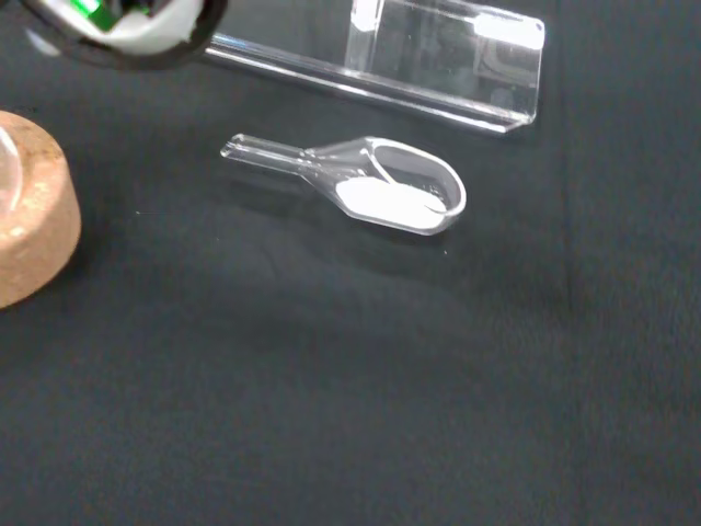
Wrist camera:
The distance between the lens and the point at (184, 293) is 251 mm.
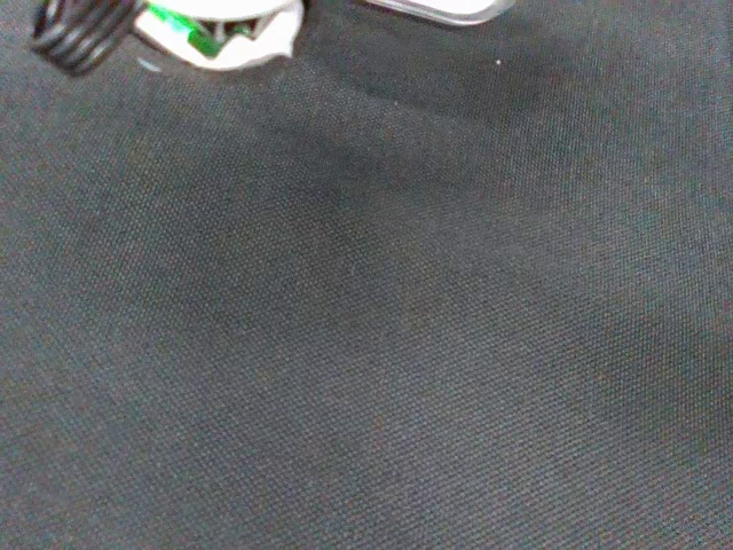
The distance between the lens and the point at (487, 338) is 123 mm.
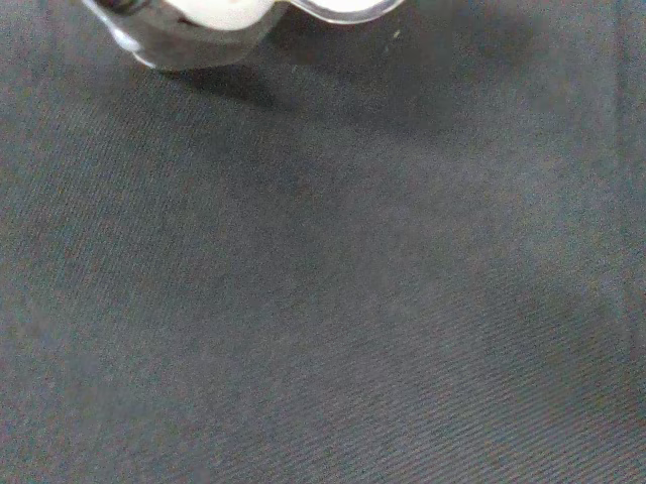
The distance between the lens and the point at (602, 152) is 140 mm.
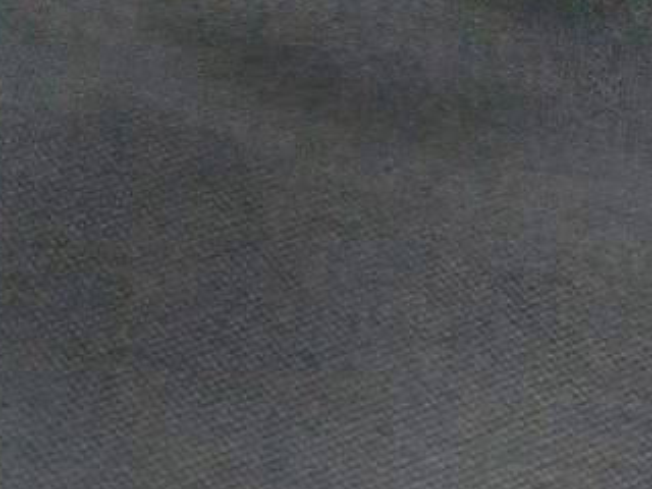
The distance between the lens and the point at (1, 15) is 142 mm.
